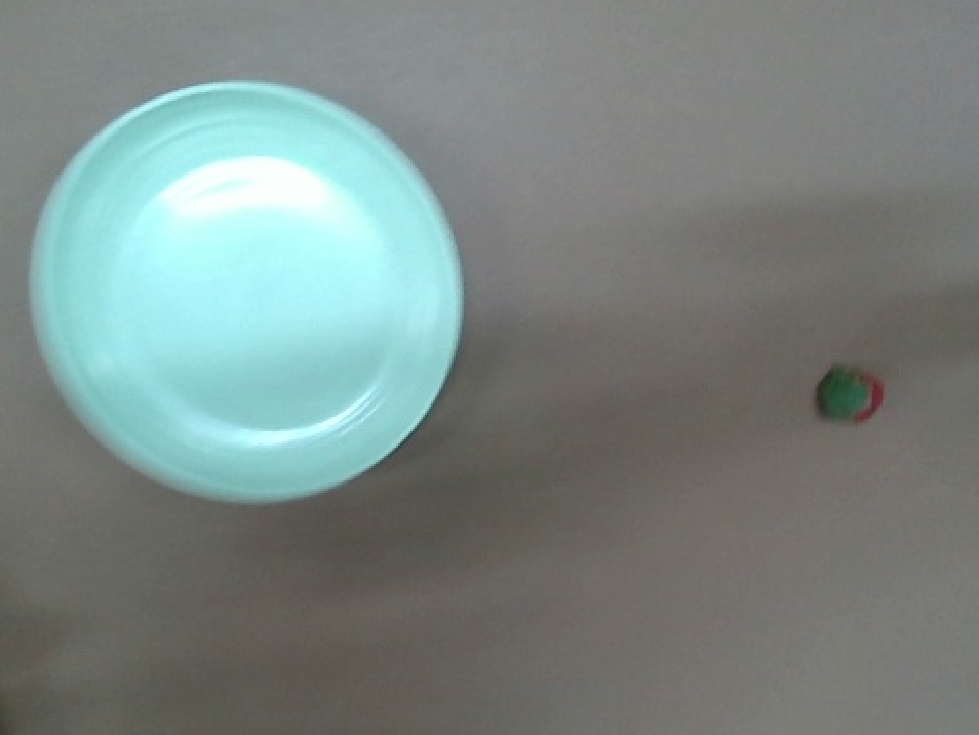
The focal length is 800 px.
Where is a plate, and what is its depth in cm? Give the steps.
Position in the image: (249, 267)
Endpoints: (31, 291), (460, 291)
Size in the image = 460 - 31 = 429 px
Actual size ≈ 20.2 cm
Distance from the camera = focal length * actual size / size in the image = 800 * 20.2 / 429 = 37.7 cm
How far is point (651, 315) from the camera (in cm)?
43.4
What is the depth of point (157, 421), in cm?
40.4
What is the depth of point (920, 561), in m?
0.499
